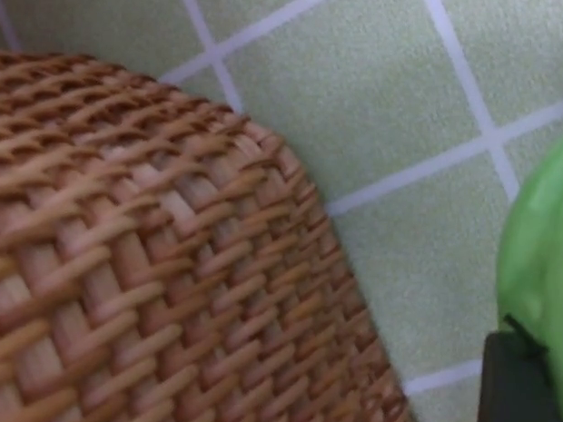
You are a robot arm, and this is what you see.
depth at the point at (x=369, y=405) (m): 0.15
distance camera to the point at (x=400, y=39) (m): 0.15
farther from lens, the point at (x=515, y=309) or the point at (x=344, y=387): point at (x=344, y=387)
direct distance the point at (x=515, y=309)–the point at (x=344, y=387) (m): 0.04
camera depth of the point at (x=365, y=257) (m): 0.15
